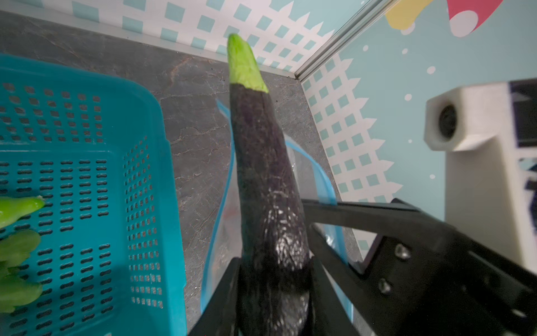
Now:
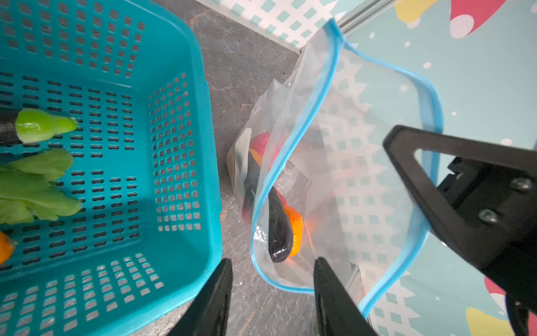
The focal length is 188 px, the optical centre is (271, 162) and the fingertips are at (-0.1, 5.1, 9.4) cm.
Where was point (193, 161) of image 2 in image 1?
[155, 229]
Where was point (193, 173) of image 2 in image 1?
[156, 241]
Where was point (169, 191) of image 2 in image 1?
[139, 259]
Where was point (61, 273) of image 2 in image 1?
out of view
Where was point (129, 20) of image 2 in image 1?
[82, 96]
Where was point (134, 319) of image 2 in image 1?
out of view
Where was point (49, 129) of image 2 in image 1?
[11, 214]
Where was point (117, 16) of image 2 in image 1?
[70, 95]
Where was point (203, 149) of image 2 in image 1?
[162, 215]
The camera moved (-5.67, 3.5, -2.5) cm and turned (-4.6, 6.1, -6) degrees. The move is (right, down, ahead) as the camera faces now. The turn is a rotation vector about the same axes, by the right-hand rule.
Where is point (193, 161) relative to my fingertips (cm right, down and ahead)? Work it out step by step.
Match in image 1: (155, 229)
Lens distortion: small
Corrected for the turn = (155, 229) rotated by (4.6, -6.1, 6) degrees = (122, 203)
Shift in x = 122 - 193 = -71 px
Pixels from centre = 122 - 271 = -149 px
Depth = (focal length * move right - pixels from centre * move ahead) / shift = (188 * (-5.67) - (-149) * (-2.5)) / (-71) = (-1065.96 - 372.5) / (-71) = -1438.46 / (-71) = 20.3 cm
Right of the camera = (x - centre x) * depth / focal length = (193 - 271) * 20.3 / 188 = -8.4 cm
Down from the camera = (y - centre y) * depth / focal length = (161 - 162) * 20.3 / 188 = -0.1 cm
From the fingertips = (right, down, depth) - fingertips = (-8.4, -0.1, 20.3) - (-0.1, 5.1, 9.4) = (-8.3, -5.2, 10.9) cm
Would the fingertips close on that exact spot? no
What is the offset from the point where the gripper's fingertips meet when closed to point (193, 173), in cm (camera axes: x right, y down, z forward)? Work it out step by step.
Match in image 1: (156, 241)
Lens distortion: small
Corrected for the turn = (156, 241) rotated by (4.6, -6.1, 6) degrees = (123, 215)
Shift in x = 123 - 193 = -70 px
Pixels from centre = 123 - 271 = -148 px
Depth = (focal length * move right - pixels from centre * move ahead) / shift = (188 * (-5.67) - (-148) * (-2.5)) / (-70) = (-1065.96 - 370) / (-70) = -1435.96 / (-70) = 20.5 cm
Right of the camera = (x - centre x) * depth / focal length = (193 - 271) * 20.5 / 188 = -8.5 cm
Down from the camera = (y - centre y) * depth / focal length = (173 - 162) * 20.5 / 188 = 1.2 cm
From the fingertips = (right, down, depth) - fingertips = (-8.5, 1.2, 20.5) - (-0.1, 5.1, 9.4) = (-8.4, -3.9, 11.1) cm
Would the fingertips close on that exact spot? no
